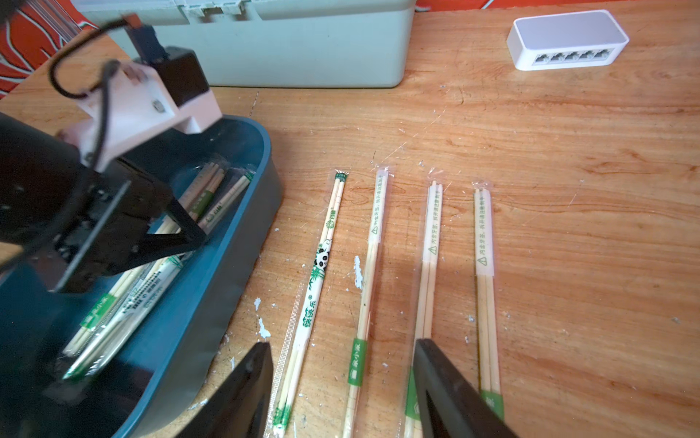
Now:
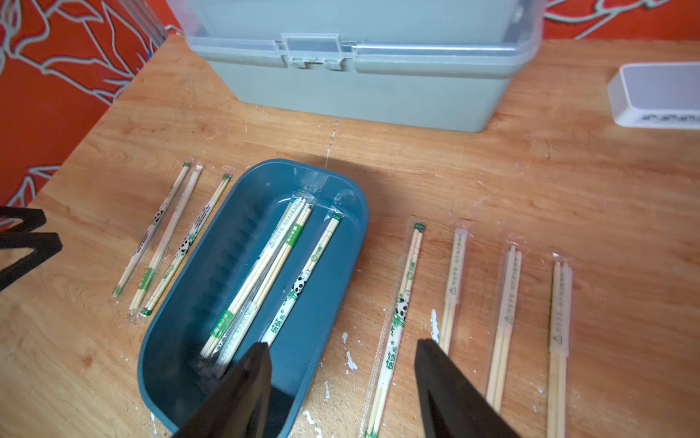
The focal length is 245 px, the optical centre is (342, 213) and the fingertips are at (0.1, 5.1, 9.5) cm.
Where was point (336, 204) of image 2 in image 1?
[249, 163]
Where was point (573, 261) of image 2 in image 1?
[491, 187]
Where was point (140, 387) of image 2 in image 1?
out of view
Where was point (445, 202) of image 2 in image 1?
[367, 151]
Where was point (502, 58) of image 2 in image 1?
out of view
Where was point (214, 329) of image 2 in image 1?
[87, 317]
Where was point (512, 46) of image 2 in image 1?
out of view
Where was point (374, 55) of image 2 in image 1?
out of view
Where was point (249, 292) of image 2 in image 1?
[141, 269]
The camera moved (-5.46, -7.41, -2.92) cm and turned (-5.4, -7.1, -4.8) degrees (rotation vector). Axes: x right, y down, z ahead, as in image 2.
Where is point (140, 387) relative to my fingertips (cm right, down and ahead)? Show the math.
Match in image 1: out of view, so can't triangulate
Depth: about 21.3 cm
Right of the camera: about -17.6 cm
Down from the camera: about 14.2 cm
Offset = (right, down, depth) - fingertips = (-17.6, 14.2, 21.3) - (0.1, 5.1, 9.5) = (-17.7, 9.1, 11.8) cm
If I closed now, would that point be between the fingertips? no
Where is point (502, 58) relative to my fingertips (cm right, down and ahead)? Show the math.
Match in image 1: out of view, so can't triangulate
Depth: about 21.7 cm
Right of the camera: about 14.2 cm
Down from the camera: about -12.8 cm
Offset = (right, down, depth) - fingertips = (14.2, -12.8, 21.7) - (0.1, 5.1, 9.5) = (14.1, -17.9, 12.2) cm
If I closed now, would that point be between the fingertips? no
